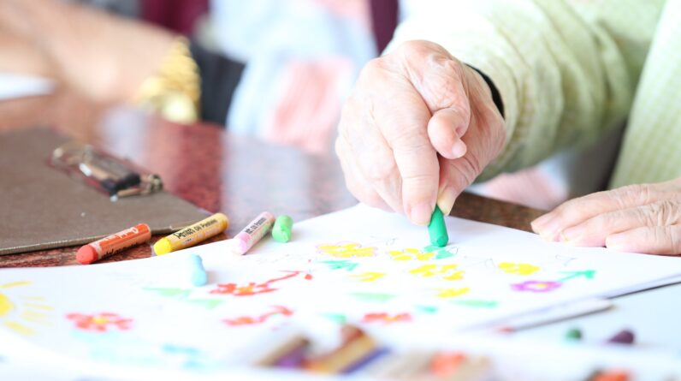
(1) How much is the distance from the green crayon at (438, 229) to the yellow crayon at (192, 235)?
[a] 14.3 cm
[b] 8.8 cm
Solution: a
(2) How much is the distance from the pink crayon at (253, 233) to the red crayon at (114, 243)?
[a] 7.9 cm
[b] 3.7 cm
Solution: a
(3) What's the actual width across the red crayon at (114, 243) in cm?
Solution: 1.0 cm
